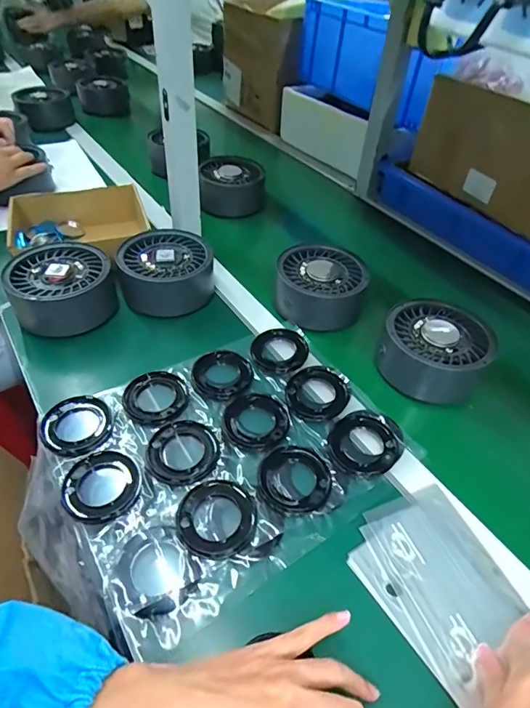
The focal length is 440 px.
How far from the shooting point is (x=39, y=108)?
117.4 cm

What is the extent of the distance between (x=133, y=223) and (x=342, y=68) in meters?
0.629

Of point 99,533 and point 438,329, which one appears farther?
point 438,329

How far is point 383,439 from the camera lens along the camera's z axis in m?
0.505

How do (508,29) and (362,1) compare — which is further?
(362,1)

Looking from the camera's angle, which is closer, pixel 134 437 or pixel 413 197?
pixel 134 437

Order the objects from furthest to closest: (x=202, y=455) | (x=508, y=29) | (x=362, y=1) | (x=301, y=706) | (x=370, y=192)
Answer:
(x=362, y=1)
(x=370, y=192)
(x=202, y=455)
(x=301, y=706)
(x=508, y=29)

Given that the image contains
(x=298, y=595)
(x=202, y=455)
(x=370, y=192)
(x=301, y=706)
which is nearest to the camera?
(x=301, y=706)

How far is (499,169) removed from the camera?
0.737 m

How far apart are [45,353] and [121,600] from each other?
14.38 inches

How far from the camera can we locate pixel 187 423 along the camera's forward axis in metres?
0.512

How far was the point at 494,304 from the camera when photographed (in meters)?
0.878

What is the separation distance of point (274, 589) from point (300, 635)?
67mm

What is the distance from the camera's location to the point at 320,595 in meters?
0.402

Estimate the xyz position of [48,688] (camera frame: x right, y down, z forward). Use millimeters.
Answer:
(-138, 213, 280)

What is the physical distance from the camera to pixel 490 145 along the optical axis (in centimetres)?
74.6

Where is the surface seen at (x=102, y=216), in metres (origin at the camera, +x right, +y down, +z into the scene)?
(-0.311, -0.261, 0.835)

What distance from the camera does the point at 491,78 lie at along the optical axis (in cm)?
73.7

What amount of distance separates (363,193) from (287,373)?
0.596 metres

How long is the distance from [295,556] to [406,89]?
86.8 centimetres

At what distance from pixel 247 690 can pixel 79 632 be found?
134 millimetres

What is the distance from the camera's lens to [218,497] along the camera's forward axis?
0.451m

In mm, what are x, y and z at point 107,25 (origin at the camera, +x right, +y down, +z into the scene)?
(-665, -1390, 1855)
